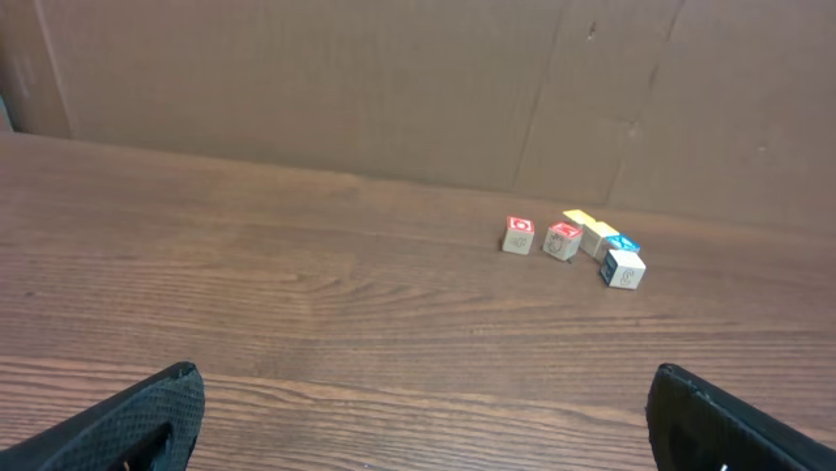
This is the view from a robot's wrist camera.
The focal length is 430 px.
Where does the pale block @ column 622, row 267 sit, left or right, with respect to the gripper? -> Confirmed: right.
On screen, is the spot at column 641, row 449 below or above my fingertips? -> In the image, the spot at column 641, row 449 is below the fingertips.
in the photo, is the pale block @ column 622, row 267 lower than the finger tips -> No.
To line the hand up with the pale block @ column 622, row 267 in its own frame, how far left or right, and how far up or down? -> It's 20.9 cm right and 14.8 cm down.
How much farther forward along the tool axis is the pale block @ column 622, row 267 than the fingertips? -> 30.7 cm in the pointing direction.
